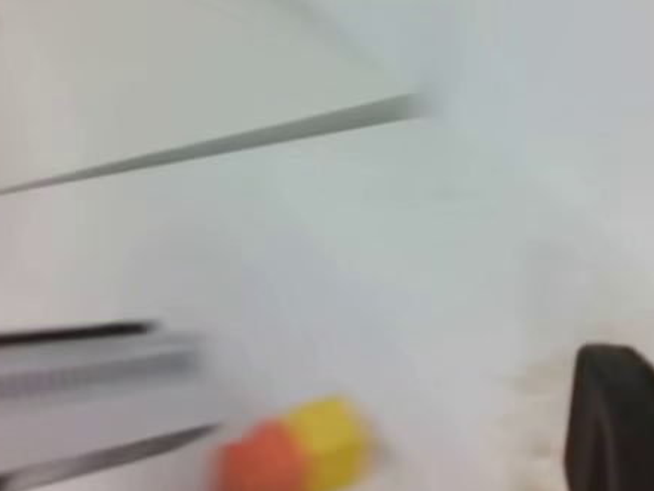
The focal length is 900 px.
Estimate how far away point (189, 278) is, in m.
0.641
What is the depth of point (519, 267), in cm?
68.1
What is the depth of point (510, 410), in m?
0.528
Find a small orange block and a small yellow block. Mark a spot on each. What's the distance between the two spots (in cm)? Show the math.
Small orange block: pixel (263, 470), depth ≈ 45.4 cm
Small yellow block: pixel (328, 430), depth ≈ 47.7 cm
Gap in the image plane ≈ 3.5 cm
Depth gap = 47.7 - 45.4 = 2.3 cm
Straight-line distance = √(gap in the image plane² + depth gap²) = √(3.5² + 2.3²) = 4.2 cm
